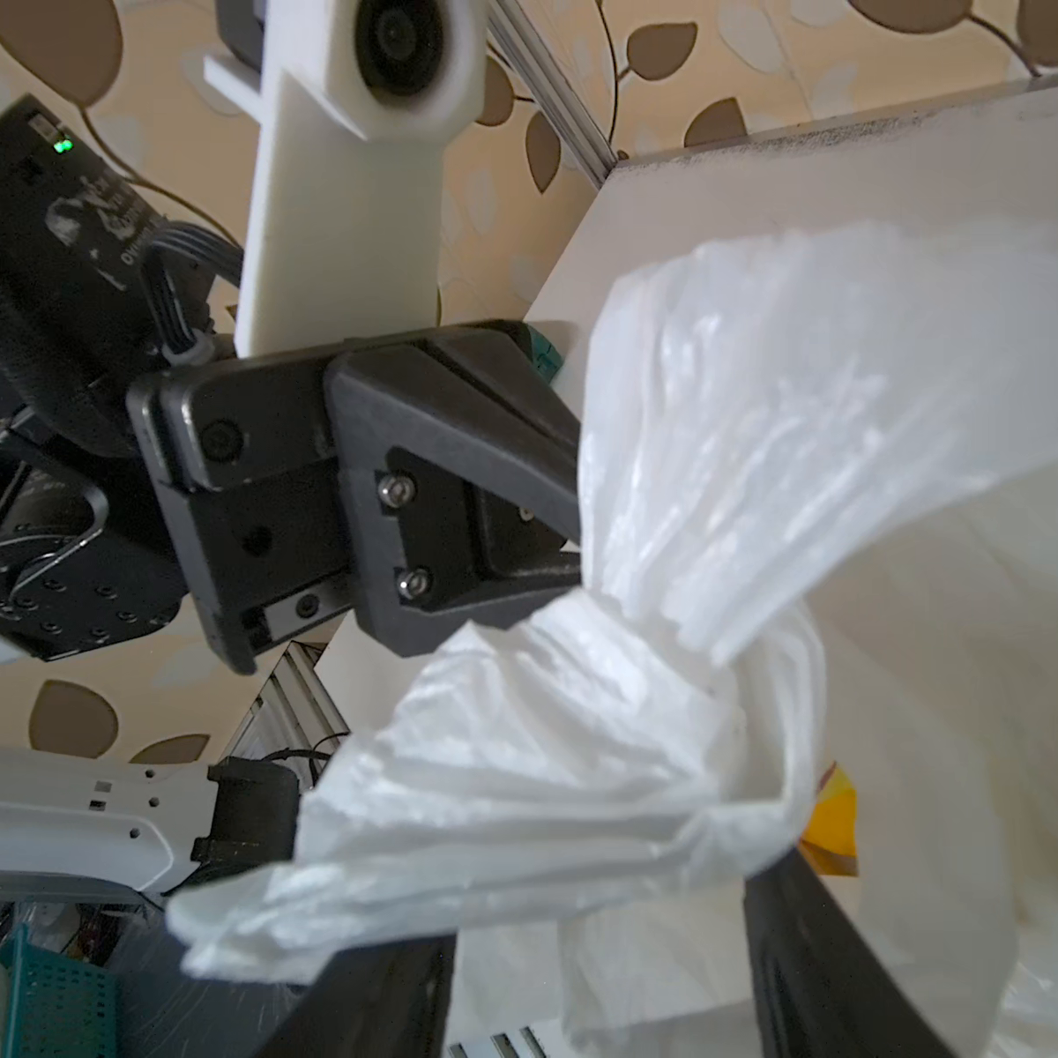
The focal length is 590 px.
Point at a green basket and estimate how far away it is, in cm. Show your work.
Location: (62, 1008)
Edge pixels: (11, 990), (115, 990)
Size in pixels = 115 - 11 = 104 px
Real size ≈ 10.1 cm
Distance from the camera = focal length · real size / size in pixels = 590 · 10.1 / 104 = 57.3 cm
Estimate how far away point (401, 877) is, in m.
0.065
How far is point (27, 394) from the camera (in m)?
0.163
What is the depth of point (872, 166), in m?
0.508
